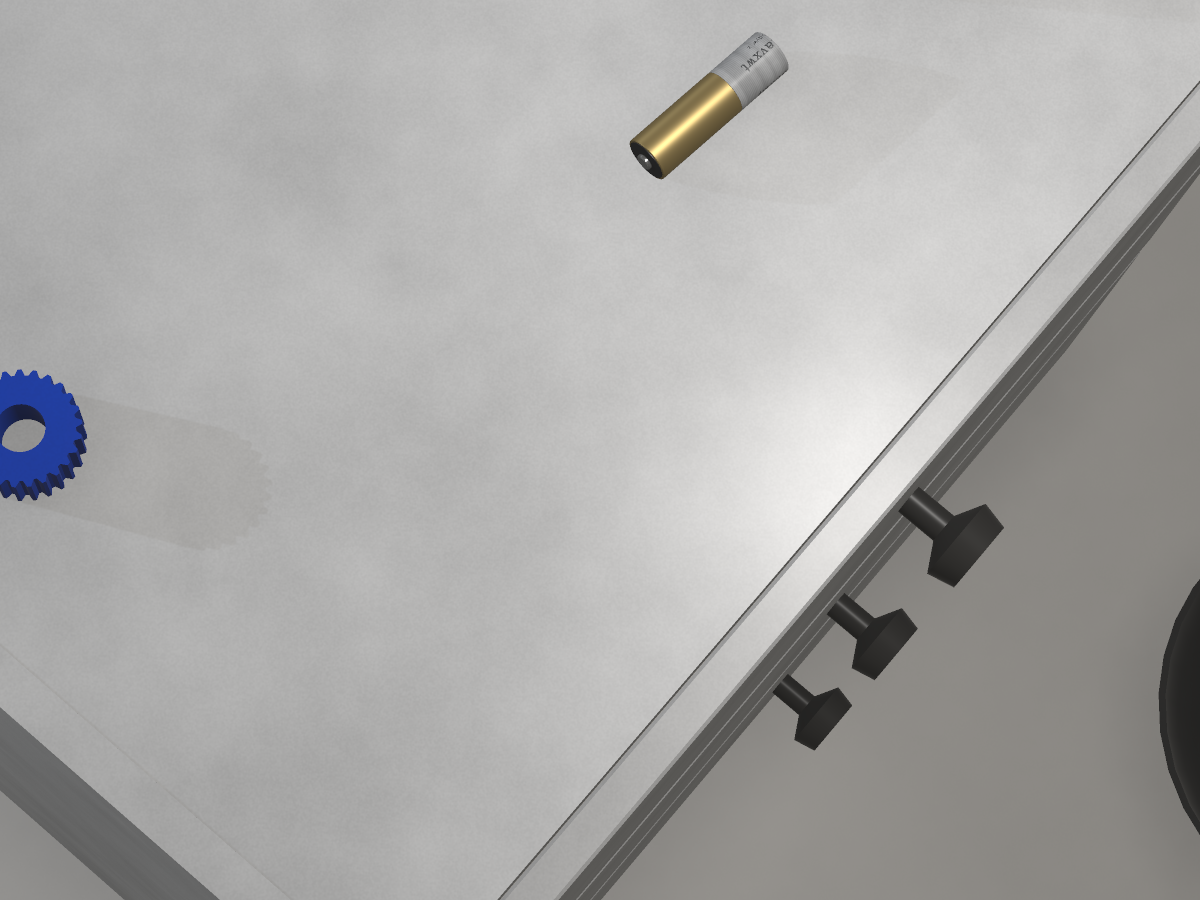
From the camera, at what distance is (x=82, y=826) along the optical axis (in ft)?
3.384

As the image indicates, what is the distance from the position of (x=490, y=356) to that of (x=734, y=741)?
46.7cm

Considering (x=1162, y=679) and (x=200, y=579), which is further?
(x=1162, y=679)

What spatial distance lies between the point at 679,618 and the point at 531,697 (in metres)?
0.046

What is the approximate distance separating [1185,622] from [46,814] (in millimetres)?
483

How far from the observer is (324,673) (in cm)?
83.4

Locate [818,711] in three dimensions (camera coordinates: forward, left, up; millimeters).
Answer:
(1227, -87, -104)

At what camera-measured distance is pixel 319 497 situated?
846mm

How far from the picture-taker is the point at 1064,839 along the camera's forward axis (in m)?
1.319

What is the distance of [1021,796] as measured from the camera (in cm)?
132.2

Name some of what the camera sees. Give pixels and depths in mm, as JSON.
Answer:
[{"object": "gear", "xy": [55, 442], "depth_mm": 829}]

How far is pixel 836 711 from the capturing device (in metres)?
1.229

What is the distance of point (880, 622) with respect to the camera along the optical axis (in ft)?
3.556

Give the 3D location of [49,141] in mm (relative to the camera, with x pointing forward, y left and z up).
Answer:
(867, 155, 87)

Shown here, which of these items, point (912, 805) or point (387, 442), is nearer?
point (387, 442)

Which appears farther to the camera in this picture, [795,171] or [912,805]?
[912,805]

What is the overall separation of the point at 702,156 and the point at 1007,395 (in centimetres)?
22.5

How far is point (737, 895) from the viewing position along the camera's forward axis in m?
1.303
